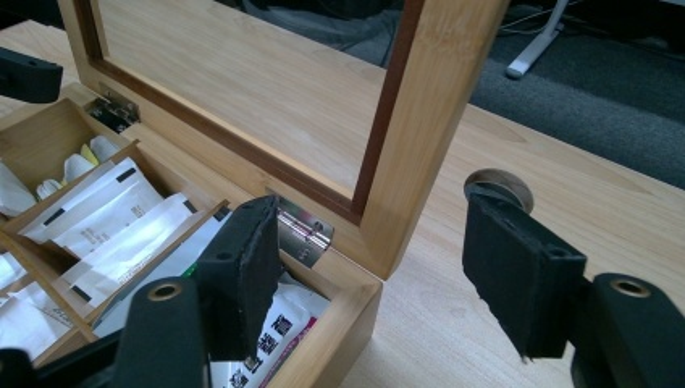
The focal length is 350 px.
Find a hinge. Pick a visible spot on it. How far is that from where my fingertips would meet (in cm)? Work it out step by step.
Where the fingertips would meet: at (369, 221), depth ≈ 11.2 cm
Hinge: at (306, 233), depth ≈ 15.1 cm
Forward = object depth - fingertip depth = 15.1 - 11.2 = 3.9 cm
Right of the fingertips ≈ -2.4 cm
Down from the fingertips ≈ 0.8 cm
Total distance = √(forward² + right² + down²) = √(3.9² + (-2.4)² + 0.8²) = 4.6 cm
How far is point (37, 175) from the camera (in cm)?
21.3
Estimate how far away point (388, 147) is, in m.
0.112
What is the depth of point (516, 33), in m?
1.633
